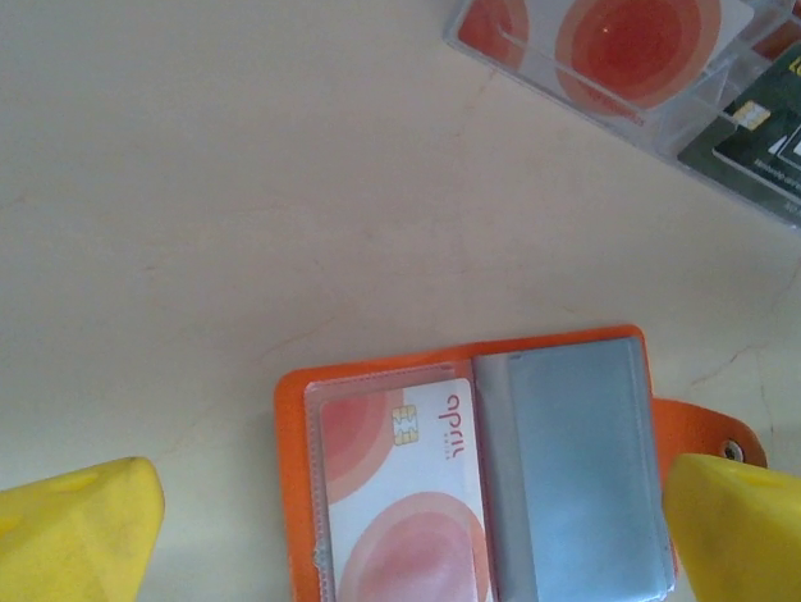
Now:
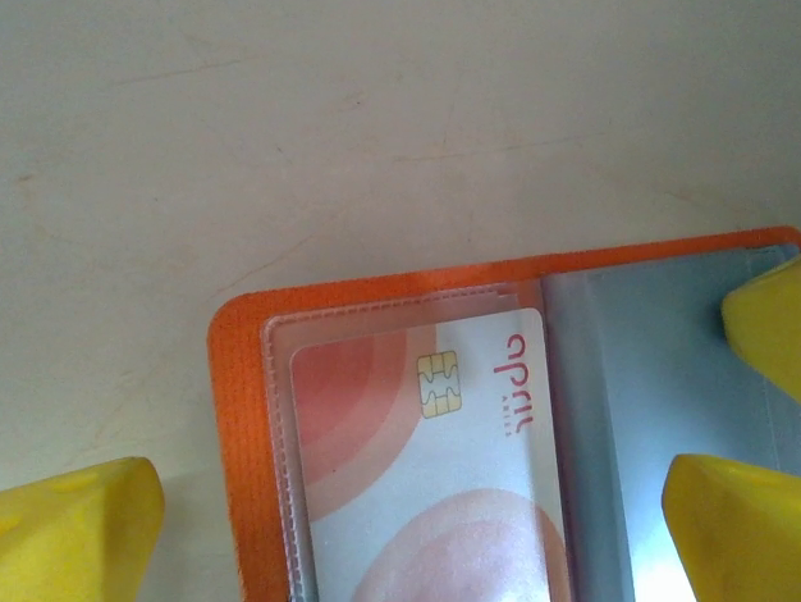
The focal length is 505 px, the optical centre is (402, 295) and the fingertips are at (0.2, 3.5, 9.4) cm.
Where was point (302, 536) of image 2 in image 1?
[324, 512]
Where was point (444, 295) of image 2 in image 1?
[410, 370]
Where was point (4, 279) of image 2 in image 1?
[129, 332]
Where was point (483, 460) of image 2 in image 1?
[431, 473]
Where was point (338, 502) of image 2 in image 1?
[345, 494]
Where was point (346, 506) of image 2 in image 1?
[350, 496]
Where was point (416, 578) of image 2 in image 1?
[389, 545]
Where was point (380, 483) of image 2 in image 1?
[369, 483]
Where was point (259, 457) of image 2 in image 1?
[300, 465]
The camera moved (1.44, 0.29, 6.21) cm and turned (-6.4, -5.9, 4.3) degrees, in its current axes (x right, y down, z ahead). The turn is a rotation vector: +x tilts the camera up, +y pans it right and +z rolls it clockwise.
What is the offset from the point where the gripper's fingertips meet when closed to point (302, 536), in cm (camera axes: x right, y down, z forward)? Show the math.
Same point in image 1: (324, 512)
Lens distortion: small
With the camera's turn undone = (324, 512) rotated by (6.4, 5.9, -4.3) degrees = (392, 449)
Shift in x = 392 - 302 = 90 px
Pixels from centre = 392 - 402 = -10 px
Depth = (focal length * move right - pixels from centre * move ahead) / shift = (505 * 1.44 - (-10) * 6.21) / 90 = (727.2 - (-62.1)) / 90 = 789.3 / 90 = 8.8 cm
Right of the camera = (x - centre x) * depth / focal length = (302 - 402) * 8.8 / 505 = -1.7 cm
Down from the camera = (y - centre y) * depth / focal length = (536 - 295) * 8.8 / 505 = 4.2 cm
Offset = (right, down, depth) - fingertips = (-1.7, 4.2, 8.8) - (0.2, 3.5, 9.4) = (-1.9, 0.7, -0.6) cm
Between the fingers? yes
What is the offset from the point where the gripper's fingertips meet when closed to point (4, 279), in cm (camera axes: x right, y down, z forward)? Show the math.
Same point in image 1: (129, 332)
Lens distortion: small
With the camera's turn undone = (129, 332) rotated by (6.4, 5.9, -4.3) degrees = (195, 293)
Shift in x = 195 - 4 = 191 px
Pixels from centre = 195 - 402 = -207 px
Depth = (focal length * move right - pixels from centre * move ahead) / shift = (505 * 1.44 - (-207) * 6.21) / 191 = (727.2 - (-1285.47)) / 191 = 2012.67 / 191 = 10.5 cm
Right of the camera = (x - centre x) * depth / focal length = (4 - 402) * 10.5 / 505 = -8.3 cm
Down from the camera = (y - centre y) * depth / focal length = (279 - 295) * 10.5 / 505 = -0.3 cm
Offset = (right, down, depth) - fingertips = (-8.3, -0.3, 10.5) - (0.2, 3.5, 9.4) = (-8.5, -3.8, 1.1) cm
Between the fingers? no
